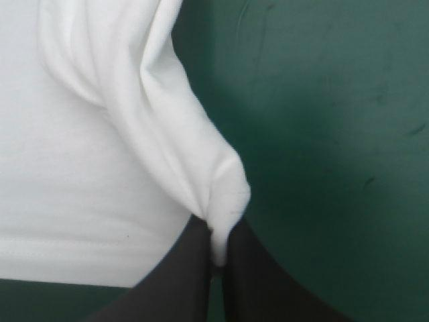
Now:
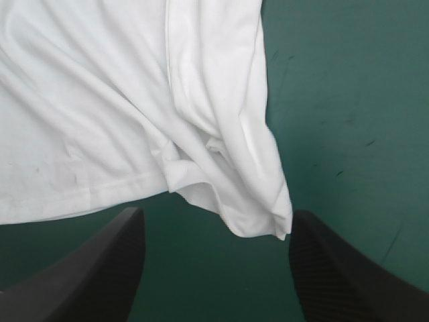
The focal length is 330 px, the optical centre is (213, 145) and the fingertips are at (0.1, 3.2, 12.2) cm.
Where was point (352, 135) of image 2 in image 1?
[384, 121]
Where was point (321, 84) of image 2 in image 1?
[324, 43]
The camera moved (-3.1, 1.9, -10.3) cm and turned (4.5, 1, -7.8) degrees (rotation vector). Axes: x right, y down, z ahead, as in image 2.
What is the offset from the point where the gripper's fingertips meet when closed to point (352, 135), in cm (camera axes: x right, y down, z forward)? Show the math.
Same point in image 1: (384, 121)
Lens distortion: small
Without the rotation = (384, 121) rotated by (-4.5, -1, 7.8) degrees = (377, 170)
Shift in y = 170 - 135 = 35 px
Pixels from centre = 170 - 145 = 25 px
Depth = (focal length · move down - pixels from centre · move ahead) / shift = (330 · 1.9 - 25 · (-10.3)) / 35 = (627 - (-257.5)) / 35 = 884.5 / 35 = 25.3 cm
Right of the camera ≈ 10.5 cm
Down from the camera ≈ -0.7 cm
Offset = (right, down, depth) - fingertips = (10.5, -0.7, 25.3) - (0.1, 3.2, 12.2) = (10.4, -3.9, 13.1) cm
Would closing now pinch that exact spot? no
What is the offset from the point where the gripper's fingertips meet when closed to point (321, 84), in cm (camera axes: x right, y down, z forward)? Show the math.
Same point in image 1: (324, 43)
Lens distortion: small
Without the rotation = (324, 43) rotated by (-4.5, -1, 7.8) degrees = (326, 86)
Shift in x = 326 - 321 = 5 px, too small to triangulate
Depth ≈ 26.7 cm
Right of the camera = (x - centre x) · depth / focal length = (321 - 213) · 26.7 / 330 = 8.7 cm
Down from the camera = (y - centre y) · depth / focal length = (84 - 145) · 26.7 / 330 = -4.9 cm
Offset = (right, down, depth) - fingertips = (8.7, -4.9, 26.7) - (0.1, 3.2, 12.2) = (8.6, -8.1, 14.5) cm
Would closing now pinch that exact spot? no
